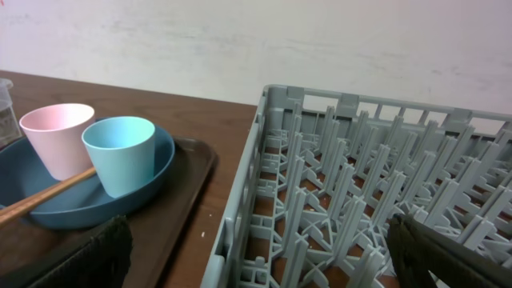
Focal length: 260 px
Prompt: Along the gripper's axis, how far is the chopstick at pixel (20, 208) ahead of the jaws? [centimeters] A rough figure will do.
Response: 11 cm

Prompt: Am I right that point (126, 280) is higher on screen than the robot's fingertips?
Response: nope

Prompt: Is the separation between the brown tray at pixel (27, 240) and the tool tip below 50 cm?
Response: yep

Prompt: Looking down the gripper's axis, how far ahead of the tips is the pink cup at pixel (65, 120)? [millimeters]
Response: 249 mm

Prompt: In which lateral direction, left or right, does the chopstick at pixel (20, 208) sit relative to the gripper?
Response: left

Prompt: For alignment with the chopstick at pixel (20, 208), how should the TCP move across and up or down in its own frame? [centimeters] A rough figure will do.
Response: 21 cm to the left and 8 cm down

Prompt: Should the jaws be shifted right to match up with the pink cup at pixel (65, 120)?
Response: nope

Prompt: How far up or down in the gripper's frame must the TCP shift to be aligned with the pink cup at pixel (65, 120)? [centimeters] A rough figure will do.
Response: 4 cm down

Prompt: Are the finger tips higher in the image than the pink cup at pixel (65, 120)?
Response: nope

